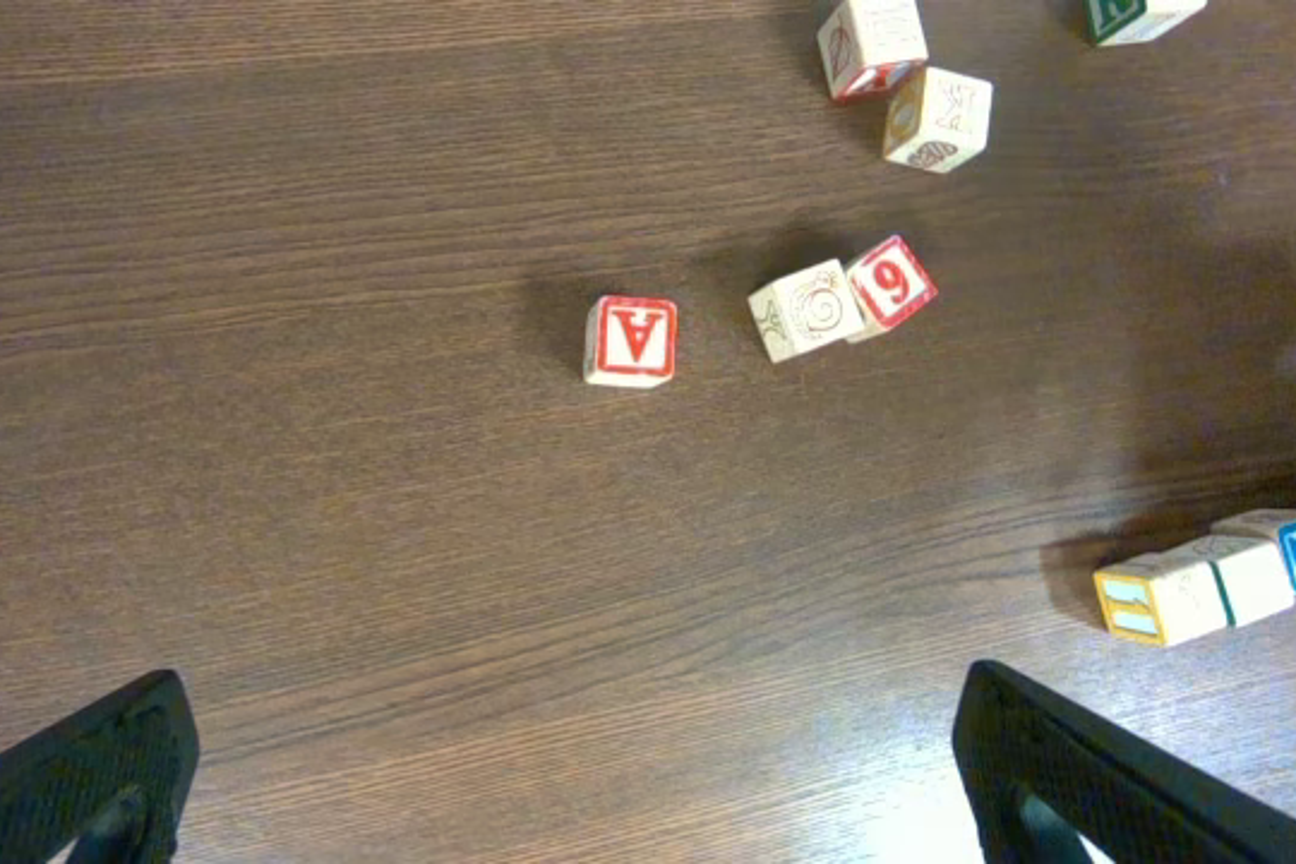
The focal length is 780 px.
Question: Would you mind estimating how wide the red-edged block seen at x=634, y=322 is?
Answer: ~3.4cm

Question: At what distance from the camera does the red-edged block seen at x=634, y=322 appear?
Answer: ~29.4cm

